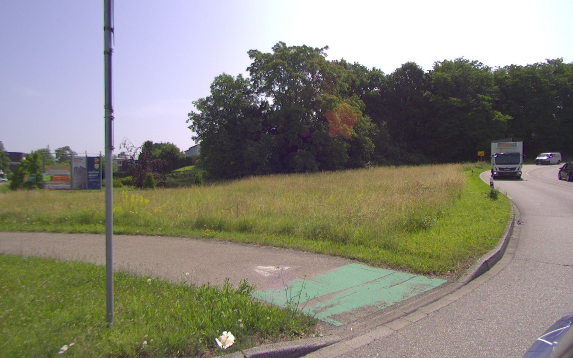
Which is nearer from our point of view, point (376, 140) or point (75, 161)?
point (75, 161)

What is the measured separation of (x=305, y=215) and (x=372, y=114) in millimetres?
63330

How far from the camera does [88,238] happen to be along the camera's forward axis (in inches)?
335

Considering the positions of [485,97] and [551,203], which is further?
[485,97]

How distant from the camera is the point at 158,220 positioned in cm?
998

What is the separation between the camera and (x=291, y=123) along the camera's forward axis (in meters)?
43.8

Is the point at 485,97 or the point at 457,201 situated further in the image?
the point at 485,97

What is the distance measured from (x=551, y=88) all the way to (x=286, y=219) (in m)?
80.7

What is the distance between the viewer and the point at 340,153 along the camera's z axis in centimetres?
4556

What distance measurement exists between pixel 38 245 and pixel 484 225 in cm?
1046

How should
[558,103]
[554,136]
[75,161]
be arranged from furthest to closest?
1. [554,136]
2. [558,103]
3. [75,161]

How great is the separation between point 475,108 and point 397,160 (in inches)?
721

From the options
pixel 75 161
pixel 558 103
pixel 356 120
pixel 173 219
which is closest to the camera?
pixel 173 219

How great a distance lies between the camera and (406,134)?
244ft

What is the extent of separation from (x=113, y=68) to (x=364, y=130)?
58089mm

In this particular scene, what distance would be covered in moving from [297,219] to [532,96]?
79.4 m

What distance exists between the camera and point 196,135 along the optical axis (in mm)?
47664

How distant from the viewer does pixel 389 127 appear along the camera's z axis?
6863cm

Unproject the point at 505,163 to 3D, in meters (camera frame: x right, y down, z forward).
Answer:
(20.99, -1.44, 31.15)

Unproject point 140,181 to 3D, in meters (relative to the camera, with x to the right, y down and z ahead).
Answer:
(-17.54, 0.29, 39.13)

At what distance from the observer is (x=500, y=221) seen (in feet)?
28.3

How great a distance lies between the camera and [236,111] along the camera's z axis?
151 feet

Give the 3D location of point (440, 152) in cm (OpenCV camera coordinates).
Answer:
(3260, -543, 6891)
